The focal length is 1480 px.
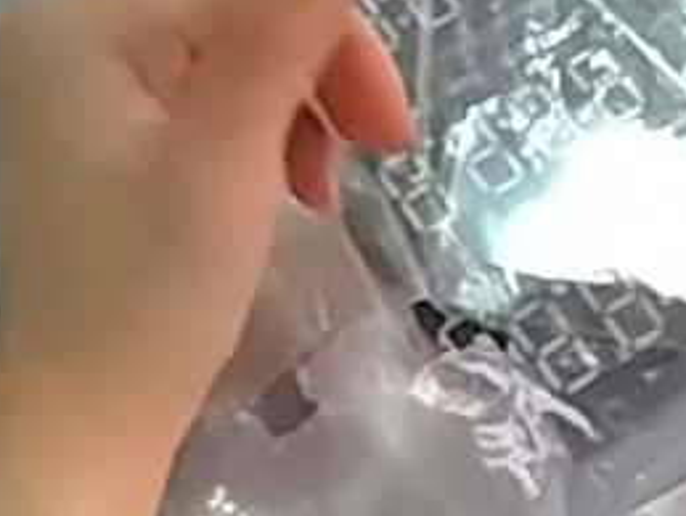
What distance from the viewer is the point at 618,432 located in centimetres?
31.3

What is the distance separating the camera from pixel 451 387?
312 mm

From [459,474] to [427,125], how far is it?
3.77 inches

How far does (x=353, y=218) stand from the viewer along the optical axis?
13.73 inches

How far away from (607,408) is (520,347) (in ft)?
0.080

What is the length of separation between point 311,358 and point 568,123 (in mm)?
91

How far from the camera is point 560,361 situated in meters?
0.325

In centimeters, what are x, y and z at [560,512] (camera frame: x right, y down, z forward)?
(4.4, 5.2, 30.3)

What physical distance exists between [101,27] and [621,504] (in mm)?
140

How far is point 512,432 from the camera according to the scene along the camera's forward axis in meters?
0.308

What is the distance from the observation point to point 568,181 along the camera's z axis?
1.165 feet

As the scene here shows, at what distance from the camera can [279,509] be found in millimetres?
323

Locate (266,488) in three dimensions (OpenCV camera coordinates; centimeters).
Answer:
(-1.6, 4.9, 32.5)

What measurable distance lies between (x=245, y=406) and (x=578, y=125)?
0.353 feet

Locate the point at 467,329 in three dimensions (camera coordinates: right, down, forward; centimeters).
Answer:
(2.8, 1.6, 33.1)

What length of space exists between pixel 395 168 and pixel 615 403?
0.268ft

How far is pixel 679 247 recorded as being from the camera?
1.123ft

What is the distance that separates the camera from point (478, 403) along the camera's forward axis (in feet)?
1.019
